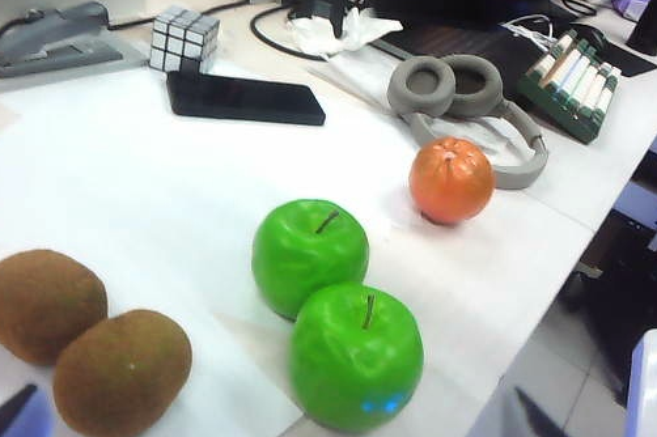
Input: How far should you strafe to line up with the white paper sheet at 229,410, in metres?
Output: Left: 0.049 metres
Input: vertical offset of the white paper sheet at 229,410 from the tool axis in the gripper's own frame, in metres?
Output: Down: 0.212 metres
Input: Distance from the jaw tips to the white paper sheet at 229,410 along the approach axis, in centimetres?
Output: 16.2 centimetres
